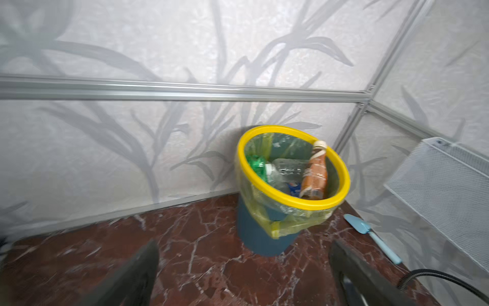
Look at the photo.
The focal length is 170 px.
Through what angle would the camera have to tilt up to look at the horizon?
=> 37 degrees
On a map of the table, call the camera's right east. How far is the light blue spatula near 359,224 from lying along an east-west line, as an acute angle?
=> 51 degrees
